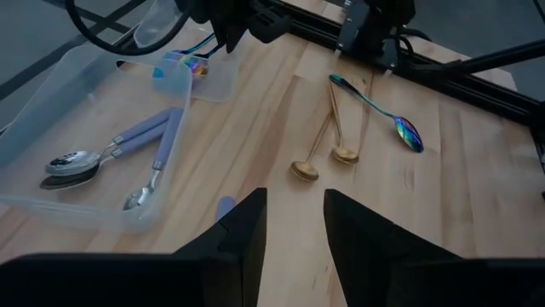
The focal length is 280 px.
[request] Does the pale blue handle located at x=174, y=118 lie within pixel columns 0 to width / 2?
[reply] Yes
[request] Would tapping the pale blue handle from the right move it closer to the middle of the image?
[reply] No
